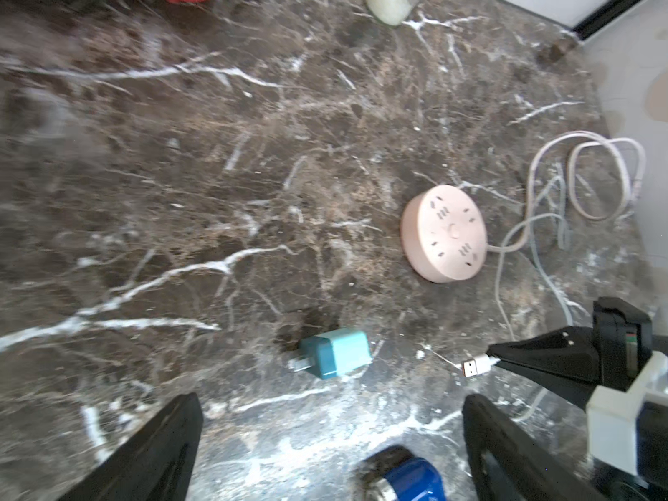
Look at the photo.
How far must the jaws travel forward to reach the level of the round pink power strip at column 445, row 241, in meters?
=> 0.210
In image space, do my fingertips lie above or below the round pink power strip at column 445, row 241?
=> below
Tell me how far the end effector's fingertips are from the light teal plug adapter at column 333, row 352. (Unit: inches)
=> 4.8
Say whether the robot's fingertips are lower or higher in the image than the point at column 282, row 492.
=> higher
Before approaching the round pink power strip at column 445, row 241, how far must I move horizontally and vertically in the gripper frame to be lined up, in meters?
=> 0.124 right, 0.041 down
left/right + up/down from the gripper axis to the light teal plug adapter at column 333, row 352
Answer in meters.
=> 0.003 right, 0.075 down
